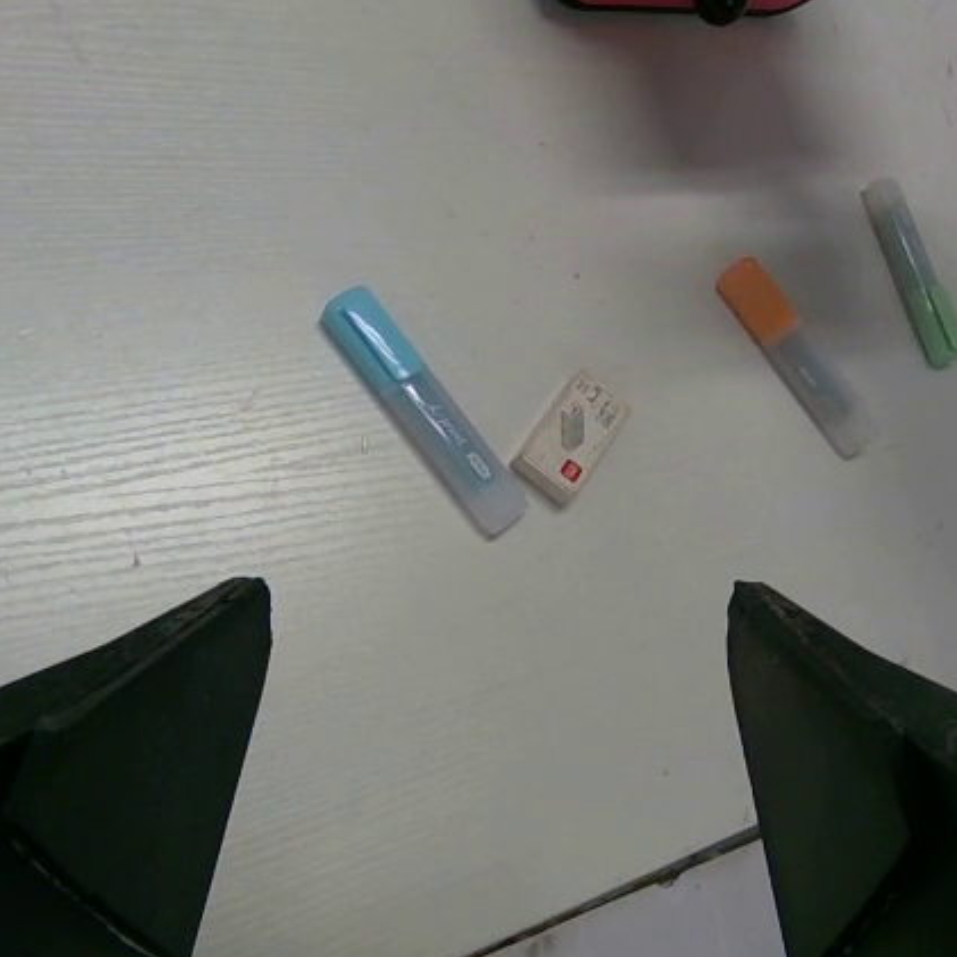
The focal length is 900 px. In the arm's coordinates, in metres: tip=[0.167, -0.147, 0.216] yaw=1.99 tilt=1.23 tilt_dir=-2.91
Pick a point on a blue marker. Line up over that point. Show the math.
Blue marker: pixel (421, 408)
Going straight down, the gripper lands at: (260, 694)
Offset right in the image ≈ 0.052 m
Offset up in the image ≈ 0.117 m
Image right, in the arm's axes = (cos(yaw), sin(yaw)) = (cos(1.99), sin(1.99)) = (-0.407, 0.913)
Image up, in the arm's axes = (-sin(yaw), cos(yaw)) = (-0.913, -0.407)
Move = offset right × image right + offset up × image up = 0.052 × (-0.407, 0.913) + 0.117 × (-0.913, -0.407) = (-0.128, 0.000) m
New position = tip + move = (0.167, -0.147) + (-0.128, 0.000) = (0.039, -0.147) m
Distance to move = √((-0.128)² + 0.000²) = 0.128 m
Lined up to begin with (within 0.02 m)? 0.128 ≥ 0.02, so no
